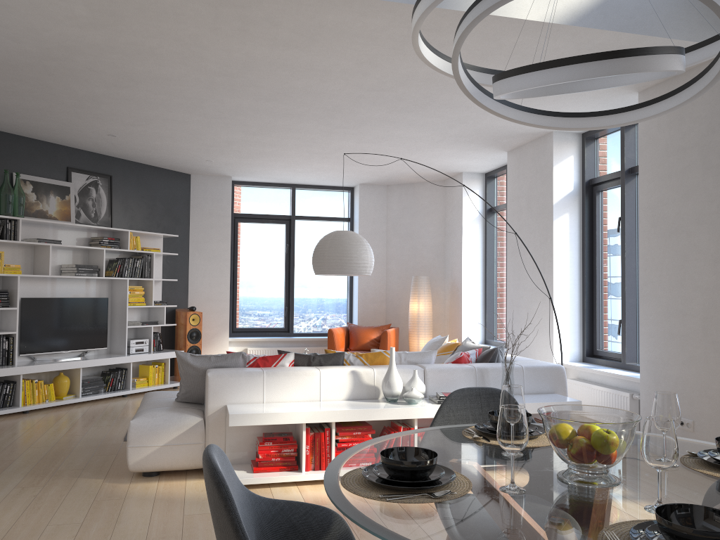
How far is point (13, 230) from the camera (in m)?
6.62
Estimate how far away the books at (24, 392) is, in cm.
658.2
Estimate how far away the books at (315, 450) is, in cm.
435.1
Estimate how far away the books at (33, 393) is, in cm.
664.8
